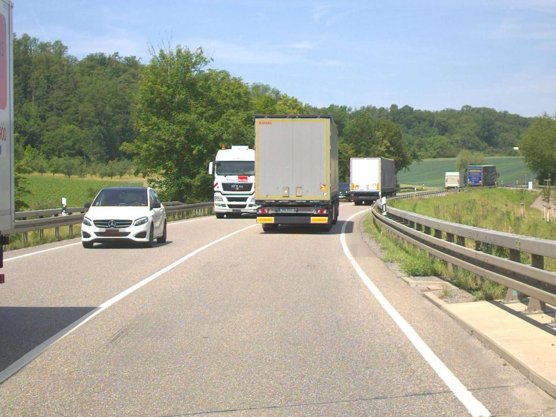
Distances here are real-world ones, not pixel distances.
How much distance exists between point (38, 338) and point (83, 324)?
3.94 feet

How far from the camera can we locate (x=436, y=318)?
14768 millimetres

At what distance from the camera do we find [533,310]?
14.3 m

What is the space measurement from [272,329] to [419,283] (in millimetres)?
6524

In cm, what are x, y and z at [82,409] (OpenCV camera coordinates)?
(-138, 141, 864)

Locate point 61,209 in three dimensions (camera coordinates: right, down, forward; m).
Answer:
(-6.45, 0.04, 36.42)

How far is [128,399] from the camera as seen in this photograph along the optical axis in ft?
29.6

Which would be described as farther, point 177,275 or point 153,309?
point 177,275

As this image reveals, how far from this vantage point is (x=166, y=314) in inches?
579

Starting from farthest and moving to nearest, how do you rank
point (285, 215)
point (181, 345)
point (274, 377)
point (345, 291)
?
point (285, 215) > point (345, 291) > point (181, 345) > point (274, 377)

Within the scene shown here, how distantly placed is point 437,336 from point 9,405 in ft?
18.1

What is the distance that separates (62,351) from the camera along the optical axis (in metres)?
11.6

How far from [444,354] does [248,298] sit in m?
6.02

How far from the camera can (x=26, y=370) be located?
410 inches

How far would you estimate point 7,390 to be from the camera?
9.43 metres

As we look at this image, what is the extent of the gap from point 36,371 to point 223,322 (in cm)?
398

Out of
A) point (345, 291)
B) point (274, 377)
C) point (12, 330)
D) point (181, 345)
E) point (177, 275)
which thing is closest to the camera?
point (274, 377)

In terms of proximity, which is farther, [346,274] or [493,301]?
[346,274]

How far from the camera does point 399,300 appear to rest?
56.2ft

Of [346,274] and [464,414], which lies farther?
[346,274]

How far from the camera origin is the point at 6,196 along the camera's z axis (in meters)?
12.6

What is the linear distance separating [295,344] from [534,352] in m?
2.48

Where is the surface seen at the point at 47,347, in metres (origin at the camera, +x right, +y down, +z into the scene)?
(-2.19, 1.32, 11.60)
